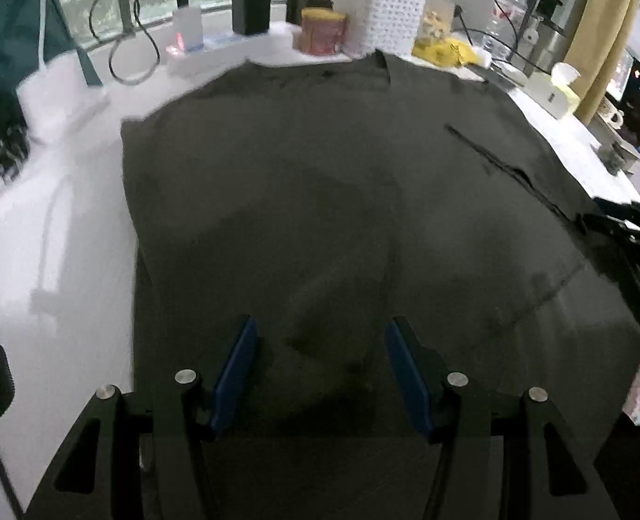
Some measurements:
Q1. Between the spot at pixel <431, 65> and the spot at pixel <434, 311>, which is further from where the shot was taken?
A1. the spot at pixel <431, 65>

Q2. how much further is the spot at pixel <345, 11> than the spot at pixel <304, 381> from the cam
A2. 14 cm

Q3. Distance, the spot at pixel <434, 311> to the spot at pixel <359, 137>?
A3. 14 cm

